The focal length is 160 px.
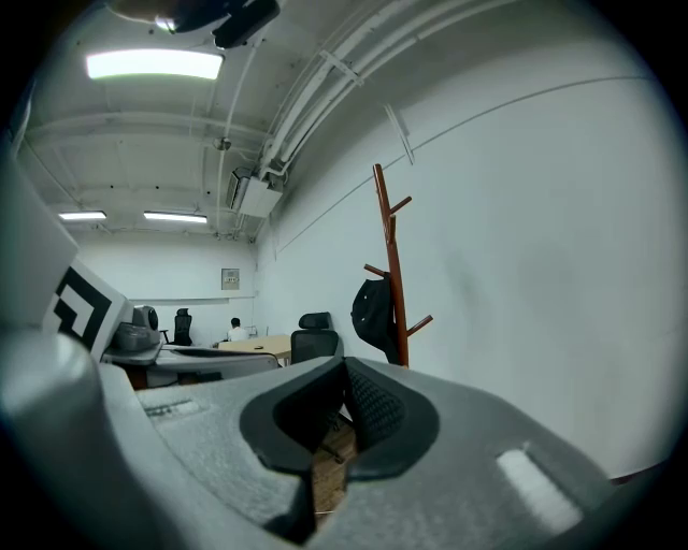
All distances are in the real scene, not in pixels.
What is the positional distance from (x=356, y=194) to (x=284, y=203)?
6.520 ft

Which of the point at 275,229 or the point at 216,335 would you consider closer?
the point at 275,229

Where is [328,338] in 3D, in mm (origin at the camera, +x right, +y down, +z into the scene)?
(-151, 545, 1336)

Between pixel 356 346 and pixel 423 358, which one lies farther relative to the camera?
pixel 356 346

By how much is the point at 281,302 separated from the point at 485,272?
2656mm

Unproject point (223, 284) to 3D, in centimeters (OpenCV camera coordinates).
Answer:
(-323.9, 23.0, 369.3)

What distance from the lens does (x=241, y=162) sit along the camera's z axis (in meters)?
2.082

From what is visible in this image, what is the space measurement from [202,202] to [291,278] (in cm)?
282.2

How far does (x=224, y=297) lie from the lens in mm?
3669

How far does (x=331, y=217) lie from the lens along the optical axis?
5.071 feet

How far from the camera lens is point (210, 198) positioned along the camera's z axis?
8.704 ft

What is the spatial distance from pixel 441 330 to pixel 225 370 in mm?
909

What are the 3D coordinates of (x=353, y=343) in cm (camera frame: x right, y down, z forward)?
(5.8, 54.8, 125.4)

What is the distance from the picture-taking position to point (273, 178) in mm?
2092

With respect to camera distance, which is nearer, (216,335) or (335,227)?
(335,227)

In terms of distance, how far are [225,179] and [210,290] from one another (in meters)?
2.727

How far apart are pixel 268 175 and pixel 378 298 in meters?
2.533

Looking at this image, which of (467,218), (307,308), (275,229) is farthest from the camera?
(275,229)

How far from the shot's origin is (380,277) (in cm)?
107.5

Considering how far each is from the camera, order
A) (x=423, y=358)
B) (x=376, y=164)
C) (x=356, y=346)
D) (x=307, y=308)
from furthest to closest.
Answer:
1. (x=307, y=308)
2. (x=356, y=346)
3. (x=423, y=358)
4. (x=376, y=164)

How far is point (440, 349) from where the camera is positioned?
0.744 metres

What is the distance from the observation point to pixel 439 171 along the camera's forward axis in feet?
2.491

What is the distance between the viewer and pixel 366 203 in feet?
3.928
